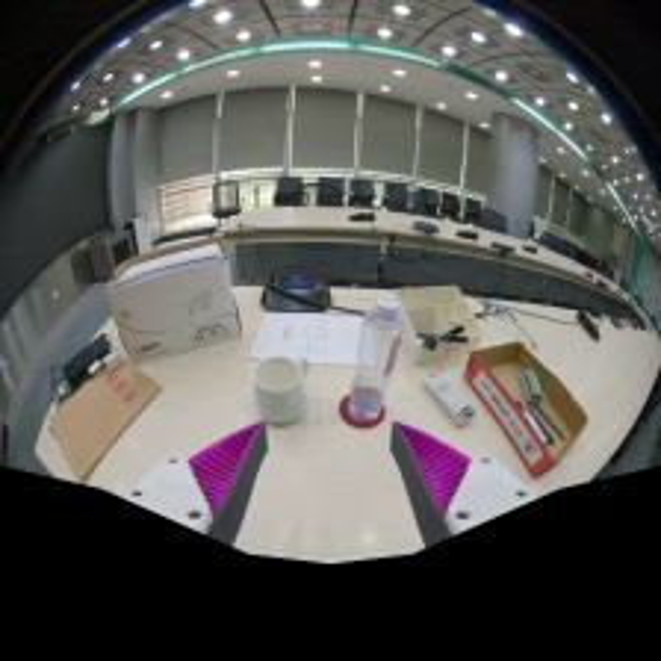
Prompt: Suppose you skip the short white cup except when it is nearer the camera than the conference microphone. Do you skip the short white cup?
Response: no

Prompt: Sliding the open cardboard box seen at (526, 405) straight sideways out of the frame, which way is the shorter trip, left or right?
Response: right

